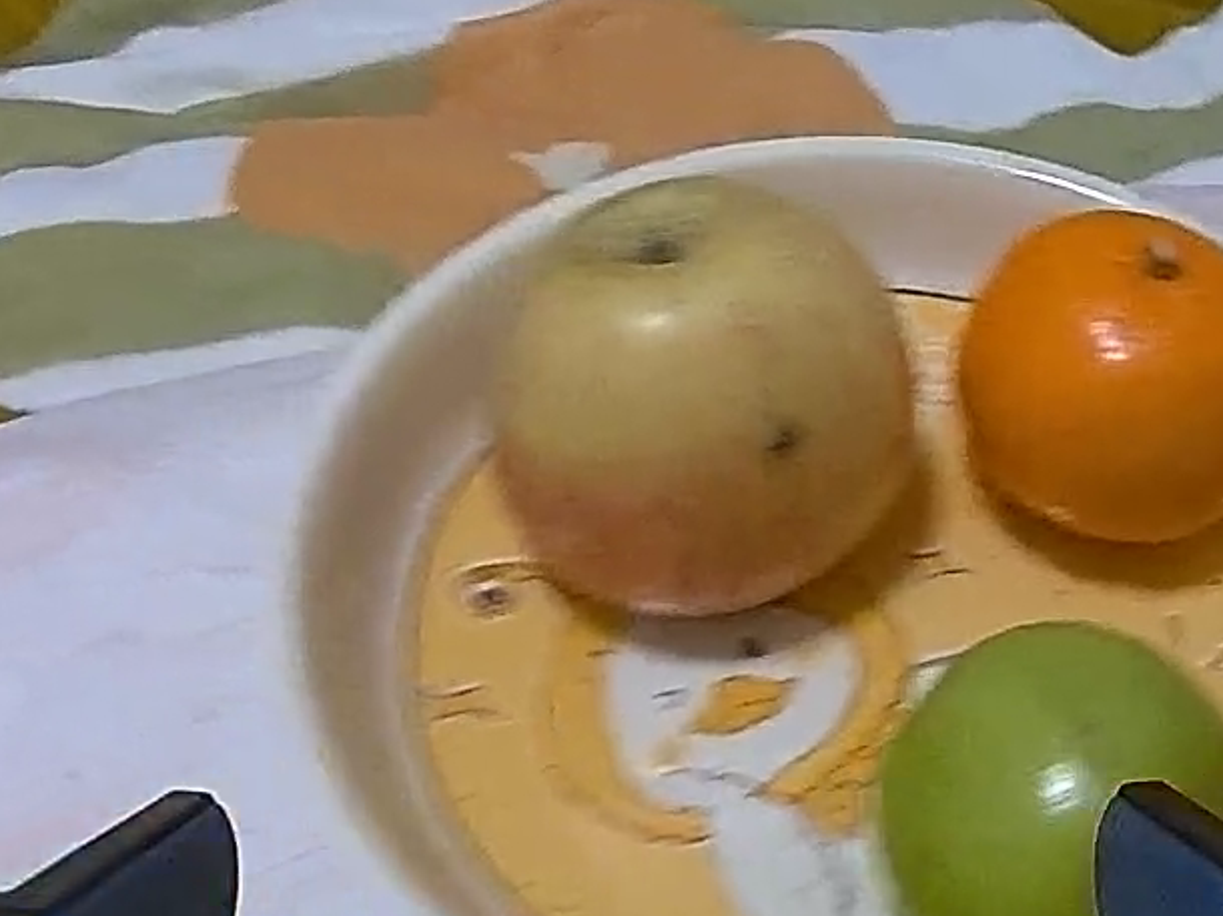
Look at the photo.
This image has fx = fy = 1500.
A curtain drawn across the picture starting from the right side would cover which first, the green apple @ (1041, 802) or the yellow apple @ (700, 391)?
the green apple

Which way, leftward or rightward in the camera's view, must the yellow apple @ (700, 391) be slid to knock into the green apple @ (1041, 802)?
rightward

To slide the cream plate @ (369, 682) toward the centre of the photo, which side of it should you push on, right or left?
left

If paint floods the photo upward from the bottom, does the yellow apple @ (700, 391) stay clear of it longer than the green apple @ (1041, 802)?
yes

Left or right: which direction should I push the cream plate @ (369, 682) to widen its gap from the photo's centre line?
left

